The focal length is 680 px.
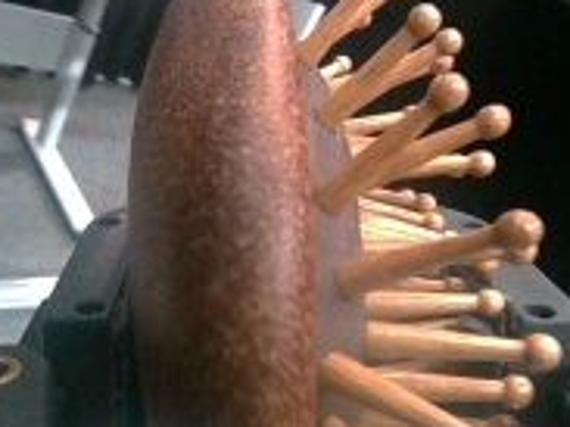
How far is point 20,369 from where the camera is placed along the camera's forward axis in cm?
7.0

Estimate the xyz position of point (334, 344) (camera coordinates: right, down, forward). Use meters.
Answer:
(0.006, 0.016, 0.081)

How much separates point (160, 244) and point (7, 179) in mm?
1750

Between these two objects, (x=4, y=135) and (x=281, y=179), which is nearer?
(x=281, y=179)

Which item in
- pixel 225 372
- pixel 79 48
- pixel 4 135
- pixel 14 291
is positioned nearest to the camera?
pixel 225 372

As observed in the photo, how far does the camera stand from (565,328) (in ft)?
0.276

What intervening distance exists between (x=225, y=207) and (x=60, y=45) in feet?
5.756

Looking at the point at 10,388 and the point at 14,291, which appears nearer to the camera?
the point at 10,388

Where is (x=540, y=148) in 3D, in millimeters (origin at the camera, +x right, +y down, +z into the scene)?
(469, -120, 1306)

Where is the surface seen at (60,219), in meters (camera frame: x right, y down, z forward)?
(-0.563, 0.016, 1.650)

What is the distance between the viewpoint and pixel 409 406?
0.077m

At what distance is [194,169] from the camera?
0.072 metres

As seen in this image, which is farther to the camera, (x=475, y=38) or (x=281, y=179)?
(x=475, y=38)

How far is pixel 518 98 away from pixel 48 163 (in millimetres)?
1160

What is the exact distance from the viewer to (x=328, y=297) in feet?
0.271

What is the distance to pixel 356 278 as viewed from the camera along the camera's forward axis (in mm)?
84

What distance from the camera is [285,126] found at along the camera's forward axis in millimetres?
74

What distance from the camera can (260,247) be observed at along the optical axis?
6.9 cm

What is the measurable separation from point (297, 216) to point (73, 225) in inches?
64.06

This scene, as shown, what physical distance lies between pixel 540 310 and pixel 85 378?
0.057 m

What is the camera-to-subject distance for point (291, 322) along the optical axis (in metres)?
0.069

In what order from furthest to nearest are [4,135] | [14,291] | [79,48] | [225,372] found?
[4,135] → [79,48] → [14,291] → [225,372]

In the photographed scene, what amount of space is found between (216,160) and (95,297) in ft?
0.081
